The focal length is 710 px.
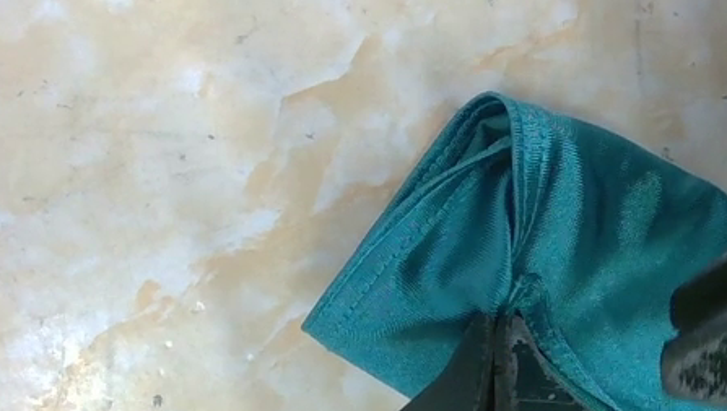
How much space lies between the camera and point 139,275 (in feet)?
0.592

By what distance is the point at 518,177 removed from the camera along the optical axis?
0.149m

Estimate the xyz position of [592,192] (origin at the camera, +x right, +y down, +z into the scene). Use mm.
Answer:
(54, -3, 161)

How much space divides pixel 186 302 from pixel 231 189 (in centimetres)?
3.0

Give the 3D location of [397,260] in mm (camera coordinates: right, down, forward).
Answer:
(8, 12, 150)

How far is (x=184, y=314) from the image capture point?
0.590 ft

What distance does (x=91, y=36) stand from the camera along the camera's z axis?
0.597ft

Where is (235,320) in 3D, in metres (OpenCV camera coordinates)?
(-0.030, 0.028, 0.179)

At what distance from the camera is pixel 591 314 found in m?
0.166

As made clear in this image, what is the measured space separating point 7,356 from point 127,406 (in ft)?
0.096

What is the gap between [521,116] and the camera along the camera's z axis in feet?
0.506

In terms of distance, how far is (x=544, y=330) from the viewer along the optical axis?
0.161 metres

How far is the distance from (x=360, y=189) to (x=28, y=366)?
0.088 meters

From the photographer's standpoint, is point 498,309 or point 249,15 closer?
point 498,309

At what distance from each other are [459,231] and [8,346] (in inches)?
4.34

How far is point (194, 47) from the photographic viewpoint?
18.1 cm

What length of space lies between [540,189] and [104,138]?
104 millimetres

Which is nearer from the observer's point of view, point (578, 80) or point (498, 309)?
point (498, 309)

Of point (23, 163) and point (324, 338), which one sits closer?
point (324, 338)

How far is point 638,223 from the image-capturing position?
0.165m

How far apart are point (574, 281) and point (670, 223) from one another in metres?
0.031
